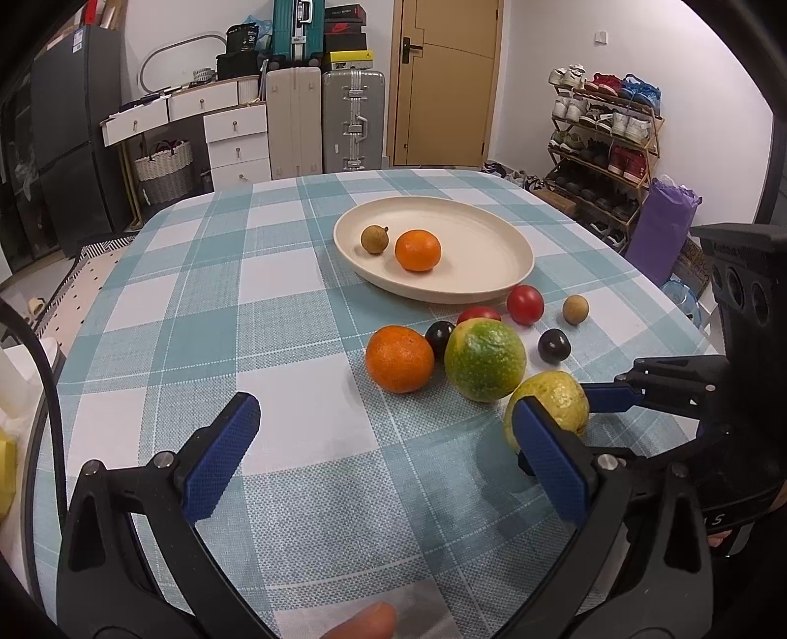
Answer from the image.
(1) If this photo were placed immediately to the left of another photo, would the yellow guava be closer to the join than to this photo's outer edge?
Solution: Yes
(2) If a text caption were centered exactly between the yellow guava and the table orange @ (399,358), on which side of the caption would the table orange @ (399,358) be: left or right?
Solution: Left
